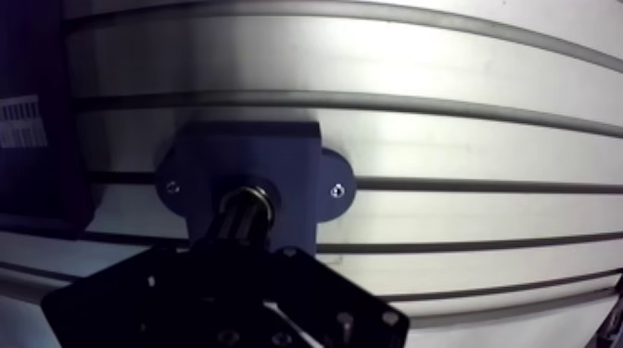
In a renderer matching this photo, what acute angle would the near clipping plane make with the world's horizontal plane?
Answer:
~27 deg
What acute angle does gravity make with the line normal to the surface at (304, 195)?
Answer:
~1 deg
